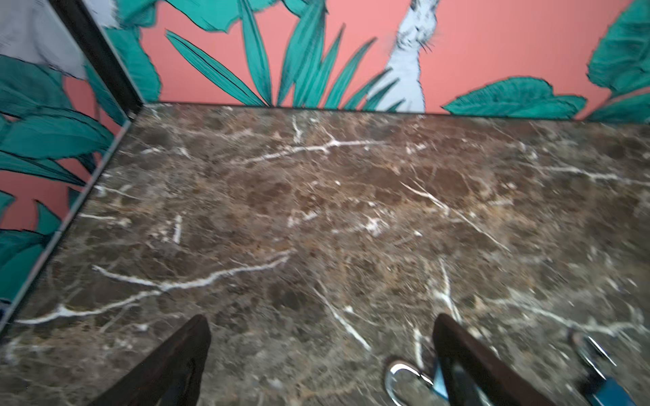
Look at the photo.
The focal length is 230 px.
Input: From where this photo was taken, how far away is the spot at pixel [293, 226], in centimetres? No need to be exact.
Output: The camera sees the spot at pixel [293, 226] at a depth of 32 centimetres.
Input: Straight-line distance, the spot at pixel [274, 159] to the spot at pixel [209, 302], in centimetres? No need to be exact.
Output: The real-world distance between the spot at pixel [274, 159] and the spot at pixel [209, 302] is approximately 21 centimetres.
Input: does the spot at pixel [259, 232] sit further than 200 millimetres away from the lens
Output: Yes
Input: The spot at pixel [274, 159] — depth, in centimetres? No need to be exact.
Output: Along the camera's viewing axis, the spot at pixel [274, 159] is 38 centimetres out.
